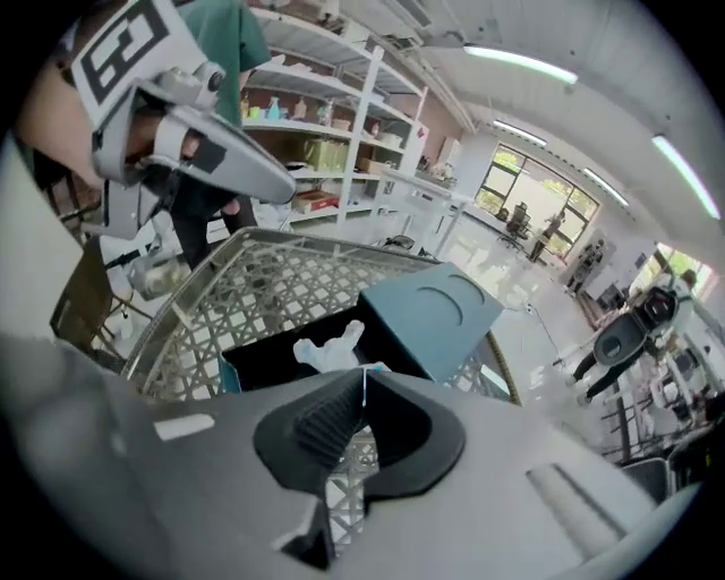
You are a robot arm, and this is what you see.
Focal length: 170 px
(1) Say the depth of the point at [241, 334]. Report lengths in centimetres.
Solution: 21.9 centimeters
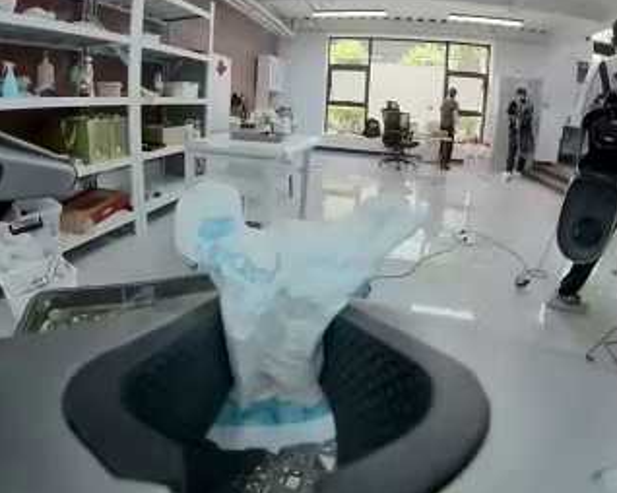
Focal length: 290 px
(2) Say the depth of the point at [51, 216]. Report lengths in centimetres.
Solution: 115.1 centimeters
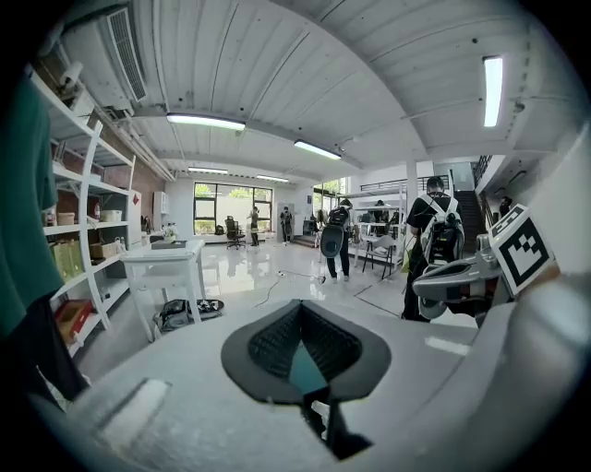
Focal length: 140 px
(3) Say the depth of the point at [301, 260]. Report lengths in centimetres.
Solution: 341.1 centimeters
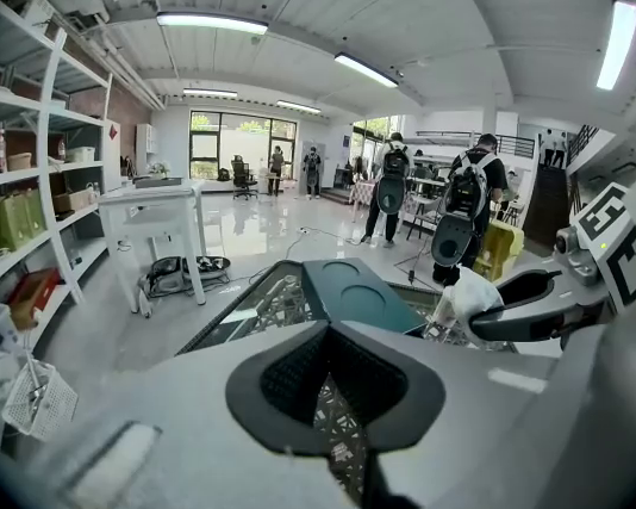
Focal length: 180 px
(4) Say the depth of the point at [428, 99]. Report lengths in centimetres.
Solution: 260.8 centimeters
